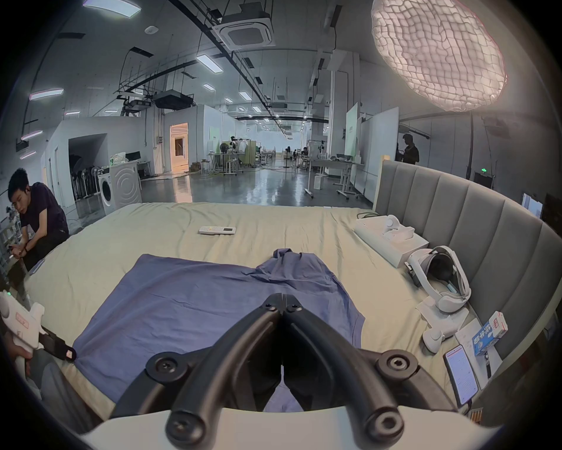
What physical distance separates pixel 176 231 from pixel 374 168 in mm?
3367

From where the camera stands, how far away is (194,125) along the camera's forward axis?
5.72 metres

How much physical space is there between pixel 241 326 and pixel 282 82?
321.55 inches

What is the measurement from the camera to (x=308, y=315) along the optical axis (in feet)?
0.25

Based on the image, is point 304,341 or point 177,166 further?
point 177,166

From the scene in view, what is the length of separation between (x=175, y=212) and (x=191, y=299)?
2.352ft

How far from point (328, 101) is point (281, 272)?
7.50 metres

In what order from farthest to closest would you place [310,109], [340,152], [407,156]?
1. [310,109]
2. [340,152]
3. [407,156]

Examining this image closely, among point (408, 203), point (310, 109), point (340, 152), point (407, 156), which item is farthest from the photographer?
point (310, 109)

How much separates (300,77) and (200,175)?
5.71 metres

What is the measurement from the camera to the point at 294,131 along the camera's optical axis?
641.6 centimetres

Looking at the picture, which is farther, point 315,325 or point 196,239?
point 196,239

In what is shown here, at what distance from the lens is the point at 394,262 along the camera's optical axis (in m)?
0.50

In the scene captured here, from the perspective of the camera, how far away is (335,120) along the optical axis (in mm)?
4948

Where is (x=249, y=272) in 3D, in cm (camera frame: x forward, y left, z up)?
(46.5, 9.1, -13.7)

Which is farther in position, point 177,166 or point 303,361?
point 177,166

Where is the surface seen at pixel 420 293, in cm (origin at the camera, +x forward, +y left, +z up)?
(36.5, -42.1, -20.8)

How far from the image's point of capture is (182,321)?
0.29 metres

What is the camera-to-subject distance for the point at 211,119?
19.424ft

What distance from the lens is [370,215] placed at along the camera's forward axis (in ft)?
3.17

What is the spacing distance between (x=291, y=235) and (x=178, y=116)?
26.646ft

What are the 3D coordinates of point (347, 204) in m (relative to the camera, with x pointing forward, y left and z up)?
(2.863, -1.205, 0.364)

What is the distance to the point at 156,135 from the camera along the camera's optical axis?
209.81 inches
